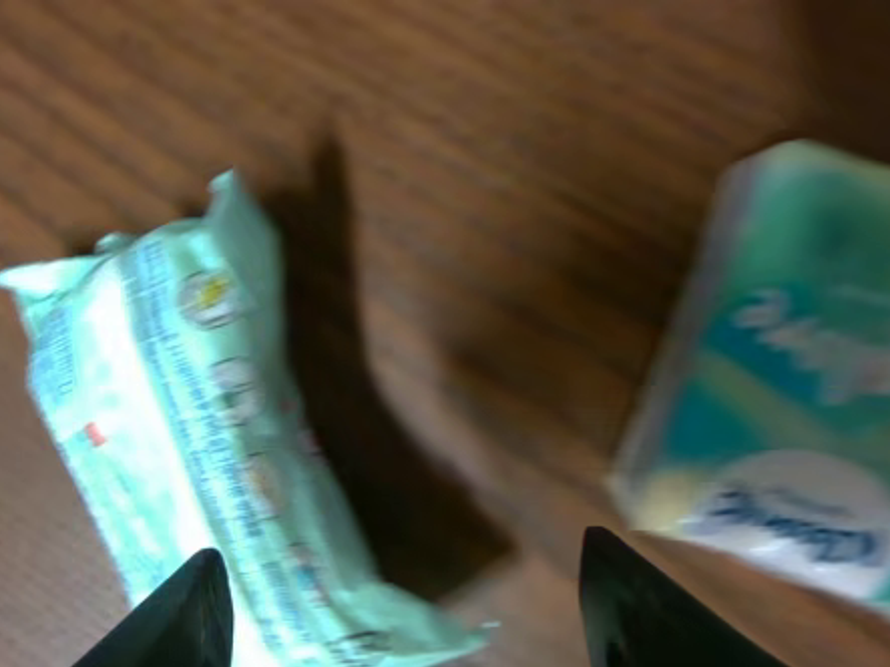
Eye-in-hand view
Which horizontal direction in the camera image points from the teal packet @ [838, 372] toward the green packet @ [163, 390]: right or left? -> left
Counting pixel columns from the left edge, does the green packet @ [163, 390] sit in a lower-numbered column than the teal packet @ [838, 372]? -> yes
